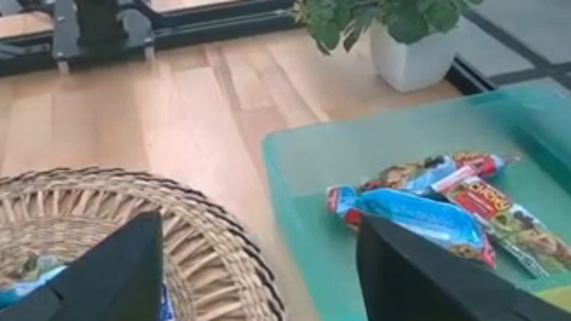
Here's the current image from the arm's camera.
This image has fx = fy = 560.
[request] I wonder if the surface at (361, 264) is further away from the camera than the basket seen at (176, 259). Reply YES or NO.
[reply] NO
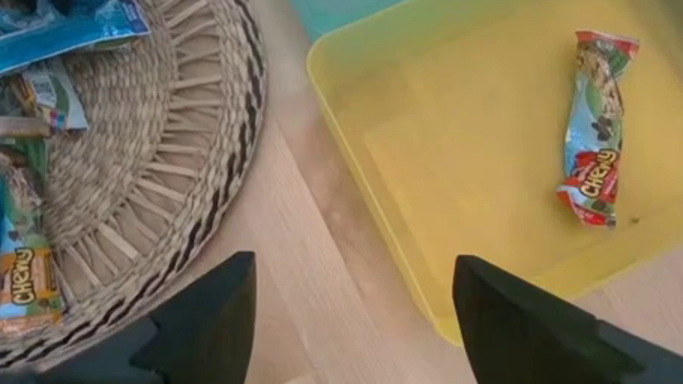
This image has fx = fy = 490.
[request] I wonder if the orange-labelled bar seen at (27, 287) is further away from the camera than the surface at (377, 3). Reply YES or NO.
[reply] NO
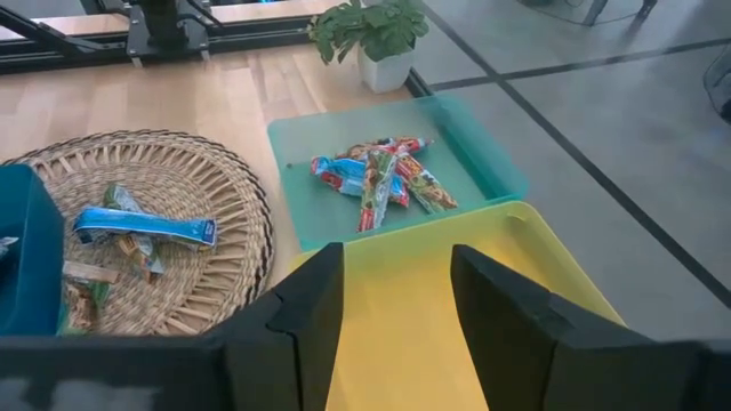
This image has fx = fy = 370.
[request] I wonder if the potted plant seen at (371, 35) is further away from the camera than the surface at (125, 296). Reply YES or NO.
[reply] YES
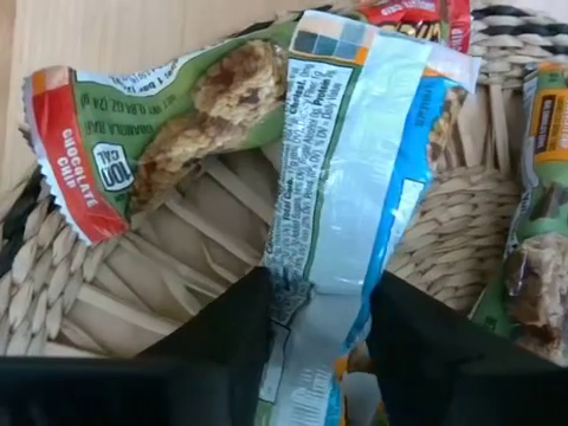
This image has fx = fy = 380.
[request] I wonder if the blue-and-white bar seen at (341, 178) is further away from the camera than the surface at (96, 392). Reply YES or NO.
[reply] YES
